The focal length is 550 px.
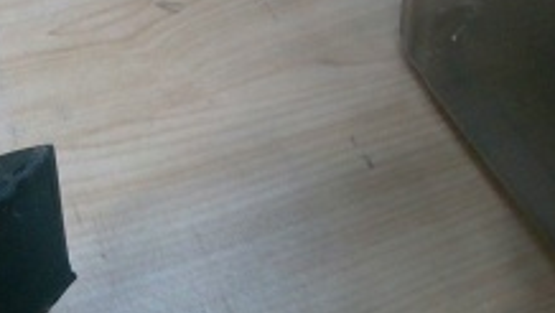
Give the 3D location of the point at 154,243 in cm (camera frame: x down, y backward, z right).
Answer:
(2.2, -14.4, -3.2)

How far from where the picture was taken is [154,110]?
167 millimetres

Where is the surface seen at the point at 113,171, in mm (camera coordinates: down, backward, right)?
(4, -156, -46)

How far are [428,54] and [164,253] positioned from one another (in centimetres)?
9.4

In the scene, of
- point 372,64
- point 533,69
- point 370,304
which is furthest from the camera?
point 372,64

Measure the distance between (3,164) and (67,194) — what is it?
0.241ft

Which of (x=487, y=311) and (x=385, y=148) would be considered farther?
(x=385, y=148)

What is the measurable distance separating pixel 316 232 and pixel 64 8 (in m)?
0.12

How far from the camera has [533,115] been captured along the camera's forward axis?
0.389 feet

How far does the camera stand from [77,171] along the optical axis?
0.16 meters

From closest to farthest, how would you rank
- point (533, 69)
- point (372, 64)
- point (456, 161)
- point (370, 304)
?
1. point (533, 69)
2. point (370, 304)
3. point (456, 161)
4. point (372, 64)

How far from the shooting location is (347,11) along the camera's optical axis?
0.620 ft

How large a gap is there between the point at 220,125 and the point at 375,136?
46 mm

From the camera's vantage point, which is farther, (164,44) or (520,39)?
(164,44)

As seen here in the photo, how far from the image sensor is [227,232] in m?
0.14

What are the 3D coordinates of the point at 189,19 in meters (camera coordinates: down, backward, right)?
(-0.047, -0.189, -0.030)

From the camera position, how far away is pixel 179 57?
0.588ft

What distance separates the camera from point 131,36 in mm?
185

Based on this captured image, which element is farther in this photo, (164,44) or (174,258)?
(164,44)

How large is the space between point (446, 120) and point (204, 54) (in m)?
0.08

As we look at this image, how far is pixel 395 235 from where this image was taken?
0.14 metres

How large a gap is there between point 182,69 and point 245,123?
30 mm

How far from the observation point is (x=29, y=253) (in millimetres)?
79
